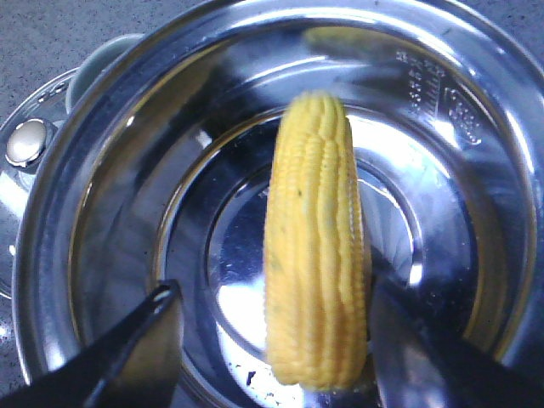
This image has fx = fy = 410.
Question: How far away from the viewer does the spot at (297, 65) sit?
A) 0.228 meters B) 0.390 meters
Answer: A

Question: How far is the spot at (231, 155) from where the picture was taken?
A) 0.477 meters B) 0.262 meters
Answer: B

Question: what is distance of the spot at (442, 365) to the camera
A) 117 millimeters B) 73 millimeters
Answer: B

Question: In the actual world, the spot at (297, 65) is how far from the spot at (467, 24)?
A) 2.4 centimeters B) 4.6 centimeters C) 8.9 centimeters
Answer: C

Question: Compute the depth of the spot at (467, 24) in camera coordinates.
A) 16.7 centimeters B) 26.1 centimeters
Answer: A

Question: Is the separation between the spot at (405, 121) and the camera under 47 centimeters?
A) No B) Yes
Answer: B

